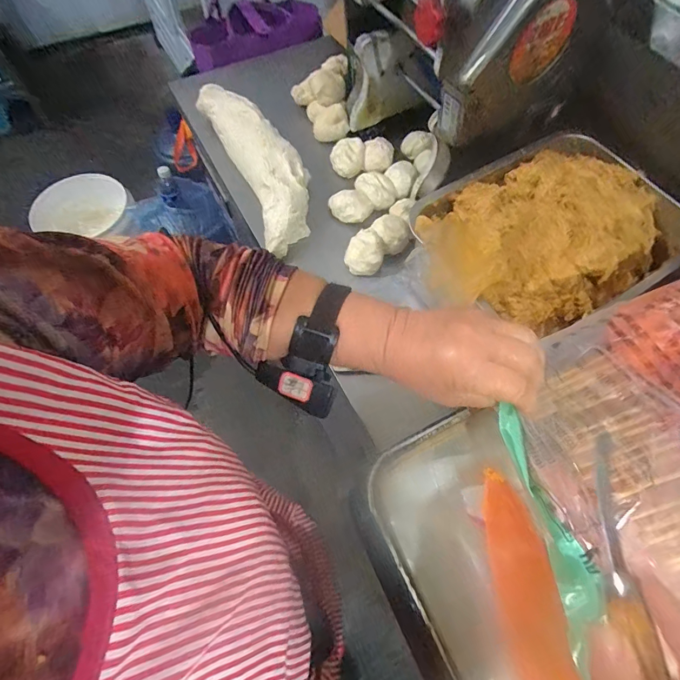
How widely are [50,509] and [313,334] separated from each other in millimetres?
194

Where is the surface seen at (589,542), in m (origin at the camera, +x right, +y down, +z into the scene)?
(0.166, 0.134, 0.263)

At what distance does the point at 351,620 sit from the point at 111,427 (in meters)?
1.209

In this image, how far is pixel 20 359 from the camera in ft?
0.546

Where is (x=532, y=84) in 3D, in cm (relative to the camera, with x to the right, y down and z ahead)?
(26.8, -35.6, 55.3)

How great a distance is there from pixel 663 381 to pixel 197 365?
1.122 metres

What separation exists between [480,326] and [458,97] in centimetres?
38.8

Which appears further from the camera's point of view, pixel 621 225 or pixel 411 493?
pixel 621 225

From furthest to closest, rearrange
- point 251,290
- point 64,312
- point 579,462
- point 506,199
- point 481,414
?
point 506,199 > point 481,414 > point 251,290 > point 579,462 > point 64,312

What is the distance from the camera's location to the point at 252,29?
1007 mm

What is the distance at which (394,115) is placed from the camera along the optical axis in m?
0.832

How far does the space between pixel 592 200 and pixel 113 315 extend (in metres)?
0.574

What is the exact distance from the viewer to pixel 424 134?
30.53 inches

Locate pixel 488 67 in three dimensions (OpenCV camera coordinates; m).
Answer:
(0.181, -0.333, 0.485)

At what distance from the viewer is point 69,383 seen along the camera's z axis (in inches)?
7.27

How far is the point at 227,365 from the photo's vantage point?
1221mm

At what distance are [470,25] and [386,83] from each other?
13.41 inches

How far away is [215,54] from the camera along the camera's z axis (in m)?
1.127

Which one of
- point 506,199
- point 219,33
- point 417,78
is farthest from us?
point 219,33

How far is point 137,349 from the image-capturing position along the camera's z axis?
0.262 meters

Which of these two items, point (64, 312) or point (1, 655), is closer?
point (1, 655)

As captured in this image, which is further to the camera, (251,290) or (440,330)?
(251,290)

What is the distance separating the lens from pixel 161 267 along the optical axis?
0.290m
